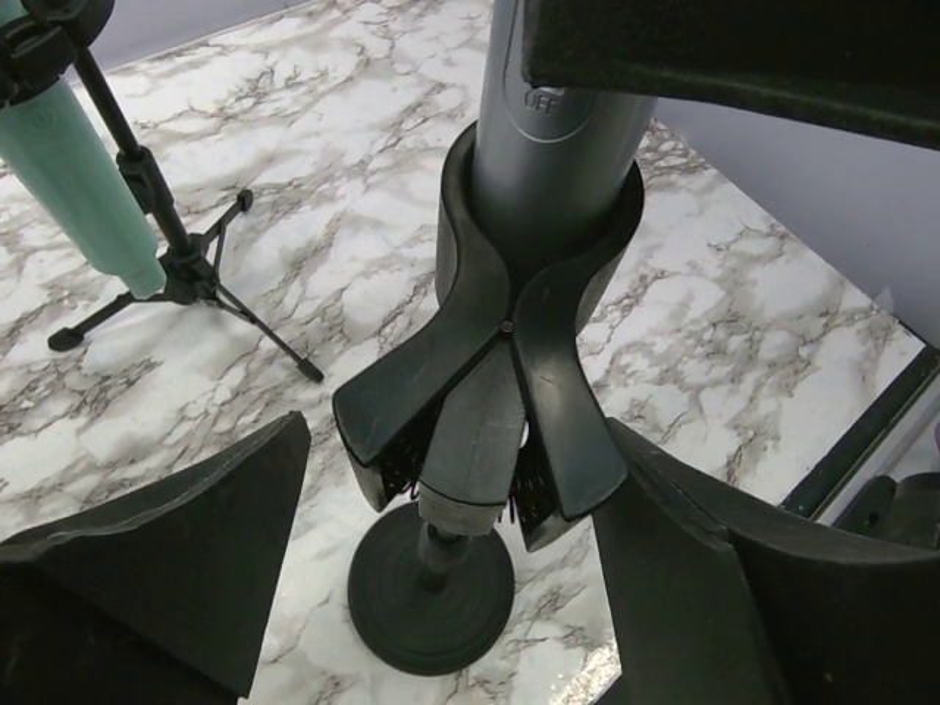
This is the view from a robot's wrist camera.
Which side border of the image, right or left, has less space between it and the teal microphone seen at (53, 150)?
A. right
B. left
-> B. left
With pixel x increasing to the right, is the teal microphone's x-coordinate minus the image centre's x negative or positive?
A. positive
B. negative
-> B. negative
Rotate the picture 90 degrees clockwise: which edge, top or bottom, is the stand seen at (194, 282) now closer to?
A. top
B. bottom
-> A. top
